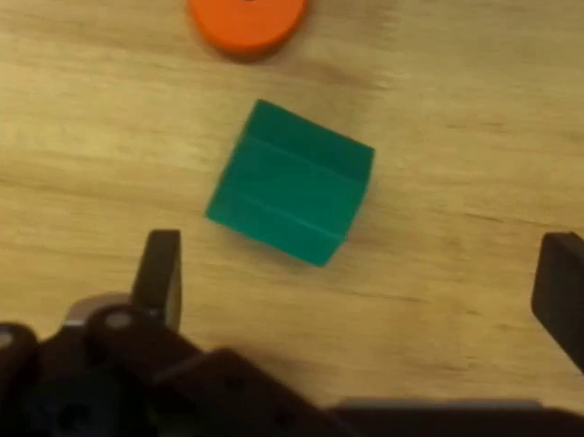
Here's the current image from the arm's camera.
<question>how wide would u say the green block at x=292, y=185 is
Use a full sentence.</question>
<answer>The green block at x=292, y=185 is roughly 3.8cm across.</answer>
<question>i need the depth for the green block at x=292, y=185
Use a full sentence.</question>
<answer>Seen from the camera, the green block at x=292, y=185 lies at a depth of 18.5cm.</answer>
